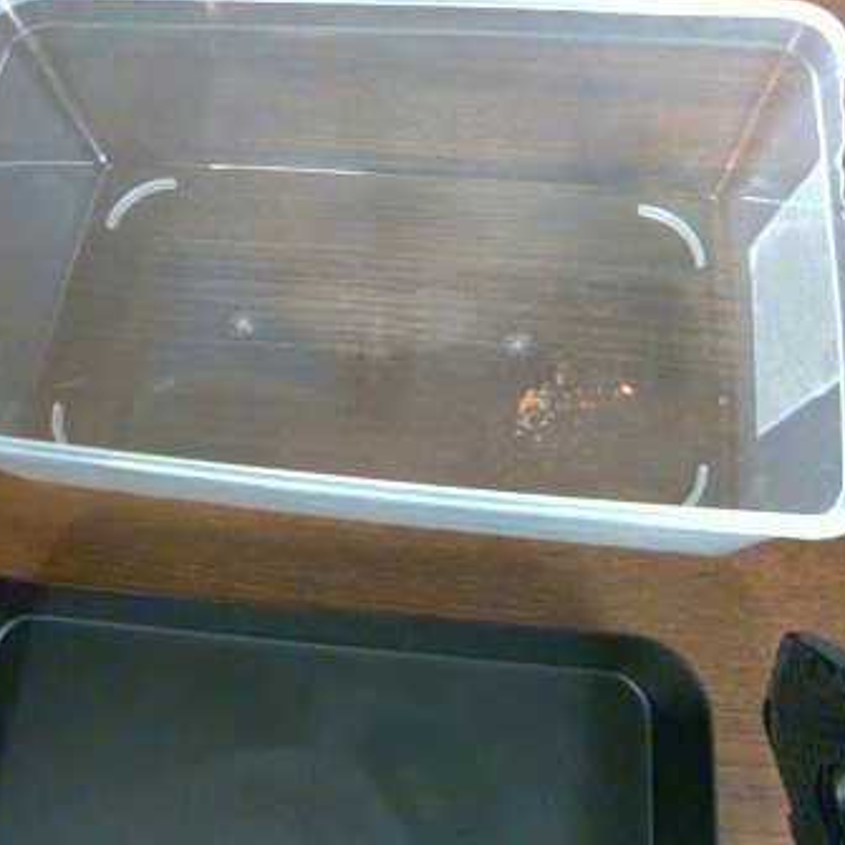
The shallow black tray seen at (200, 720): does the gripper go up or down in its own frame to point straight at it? down
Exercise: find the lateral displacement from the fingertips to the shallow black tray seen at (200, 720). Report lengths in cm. left: 7 centimeters
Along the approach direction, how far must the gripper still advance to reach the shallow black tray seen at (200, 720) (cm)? 15 centimeters
